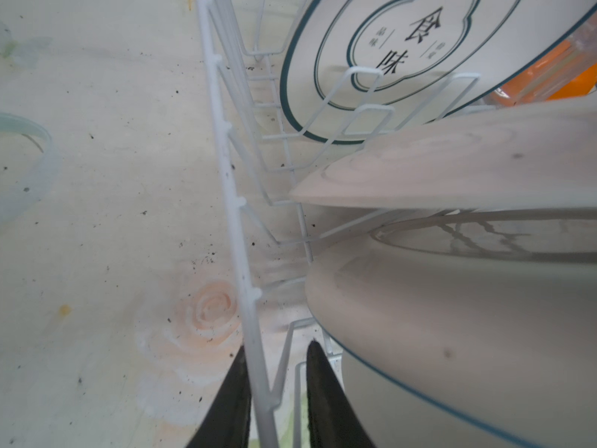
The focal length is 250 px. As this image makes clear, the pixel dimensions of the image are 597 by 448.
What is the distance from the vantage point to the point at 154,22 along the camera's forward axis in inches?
8.30

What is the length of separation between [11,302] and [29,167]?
0.082m

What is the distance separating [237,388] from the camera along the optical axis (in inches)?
2.77

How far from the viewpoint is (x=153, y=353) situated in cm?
15.3

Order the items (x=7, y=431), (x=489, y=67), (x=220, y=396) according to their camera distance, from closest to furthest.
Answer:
(x=220, y=396)
(x=7, y=431)
(x=489, y=67)

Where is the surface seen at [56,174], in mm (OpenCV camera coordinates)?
(-166, -32, 159)

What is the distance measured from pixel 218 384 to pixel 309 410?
108 millimetres

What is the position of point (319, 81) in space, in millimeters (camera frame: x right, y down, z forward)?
(12, -77, 144)

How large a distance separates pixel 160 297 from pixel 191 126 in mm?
125

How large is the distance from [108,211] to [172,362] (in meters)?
0.104

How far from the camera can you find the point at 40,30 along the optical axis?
178 mm

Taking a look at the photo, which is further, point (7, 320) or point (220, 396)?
point (7, 320)

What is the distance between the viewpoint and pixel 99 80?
183 mm

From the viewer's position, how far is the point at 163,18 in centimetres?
21.5

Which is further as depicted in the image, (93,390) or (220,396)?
(93,390)

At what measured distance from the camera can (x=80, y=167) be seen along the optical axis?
0.539ft

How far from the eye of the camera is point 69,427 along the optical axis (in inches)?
5.22
